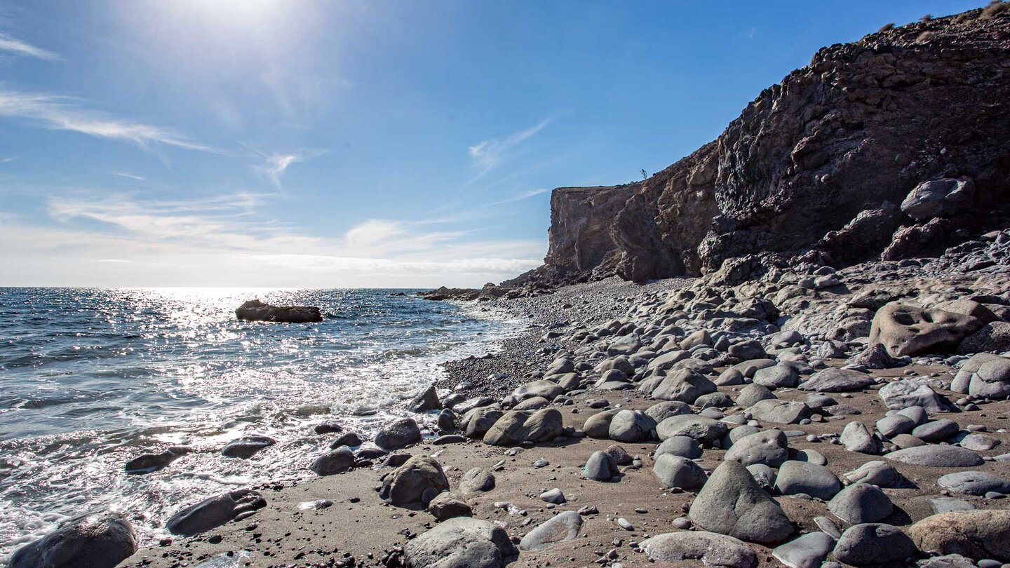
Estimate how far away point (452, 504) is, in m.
3.602
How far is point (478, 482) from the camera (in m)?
4.160
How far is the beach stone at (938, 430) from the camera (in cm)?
365.0
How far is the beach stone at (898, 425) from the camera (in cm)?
389.3
